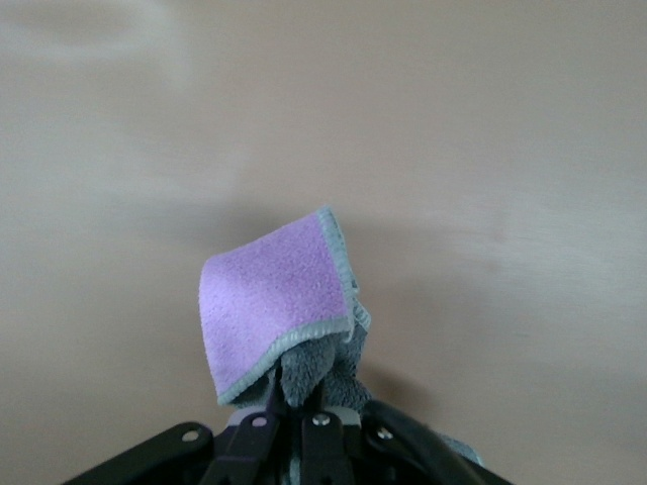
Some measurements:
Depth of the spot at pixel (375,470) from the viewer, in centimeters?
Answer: 10.6 cm from the camera.
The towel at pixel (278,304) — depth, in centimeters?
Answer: Roughly 15.0 cm.
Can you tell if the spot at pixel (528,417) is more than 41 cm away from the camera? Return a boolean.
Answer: false
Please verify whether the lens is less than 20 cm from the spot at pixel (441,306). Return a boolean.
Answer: false
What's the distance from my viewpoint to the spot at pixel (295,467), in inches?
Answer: Close to 4.3 in.
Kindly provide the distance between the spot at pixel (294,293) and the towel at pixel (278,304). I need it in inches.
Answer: Around 0.3 in.
